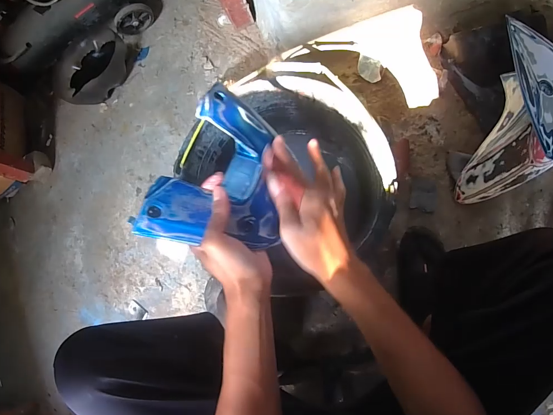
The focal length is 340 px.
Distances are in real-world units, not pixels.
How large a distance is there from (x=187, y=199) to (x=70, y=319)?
29.42 inches

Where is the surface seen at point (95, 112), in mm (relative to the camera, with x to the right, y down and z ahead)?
(-525, -294, 885)

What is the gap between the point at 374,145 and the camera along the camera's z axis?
1.606ft

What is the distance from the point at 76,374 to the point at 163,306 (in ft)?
1.656

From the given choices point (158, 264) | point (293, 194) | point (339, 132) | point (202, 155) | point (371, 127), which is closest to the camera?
point (293, 194)

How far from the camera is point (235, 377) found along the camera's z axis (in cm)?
33.0

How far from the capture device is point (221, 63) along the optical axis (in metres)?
0.830

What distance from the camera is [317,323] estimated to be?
2.315 ft

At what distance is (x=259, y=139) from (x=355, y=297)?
215 mm

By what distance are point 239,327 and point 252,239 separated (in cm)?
10.0

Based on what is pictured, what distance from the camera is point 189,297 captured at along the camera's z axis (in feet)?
2.496

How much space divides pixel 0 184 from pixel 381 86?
1072 mm

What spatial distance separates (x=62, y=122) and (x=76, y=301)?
56.7 centimetres

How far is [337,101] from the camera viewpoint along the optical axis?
0.506 m

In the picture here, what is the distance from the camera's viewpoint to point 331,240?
13.80 inches

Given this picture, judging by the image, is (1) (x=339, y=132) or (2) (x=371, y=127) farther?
(1) (x=339, y=132)

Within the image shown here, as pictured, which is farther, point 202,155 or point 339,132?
point 339,132

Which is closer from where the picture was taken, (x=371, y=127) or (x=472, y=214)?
(x=371, y=127)

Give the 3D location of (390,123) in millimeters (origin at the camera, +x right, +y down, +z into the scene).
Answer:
(259, -192, 731)

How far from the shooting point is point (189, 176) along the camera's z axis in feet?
1.777

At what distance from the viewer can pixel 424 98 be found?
0.701 meters

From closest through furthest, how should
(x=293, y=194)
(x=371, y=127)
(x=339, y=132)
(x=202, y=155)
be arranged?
(x=293, y=194) < (x=371, y=127) < (x=202, y=155) < (x=339, y=132)

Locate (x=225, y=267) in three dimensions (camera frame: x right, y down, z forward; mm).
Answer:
(-52, 60, 340)
